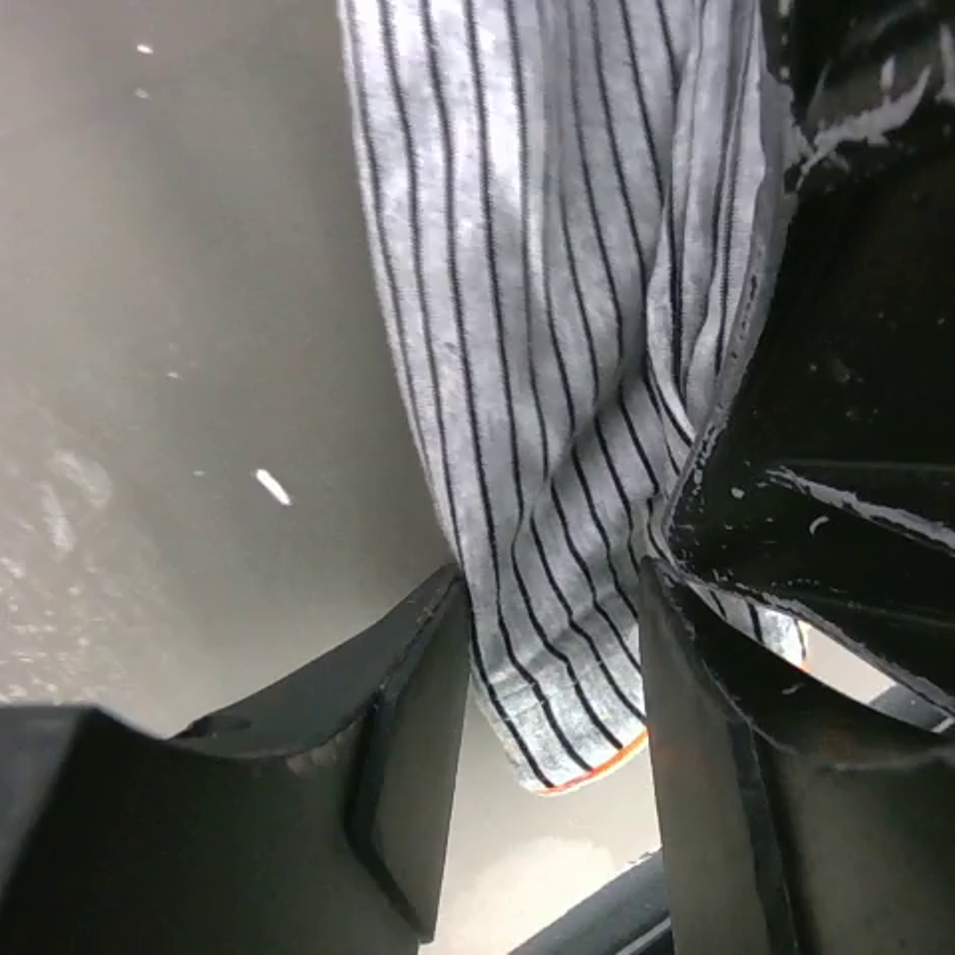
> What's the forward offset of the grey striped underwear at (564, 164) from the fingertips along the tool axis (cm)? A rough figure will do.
5 centimeters.
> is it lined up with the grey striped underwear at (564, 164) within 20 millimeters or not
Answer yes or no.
No.
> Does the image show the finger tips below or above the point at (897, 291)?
Below.
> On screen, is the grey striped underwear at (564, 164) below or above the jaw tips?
Above.
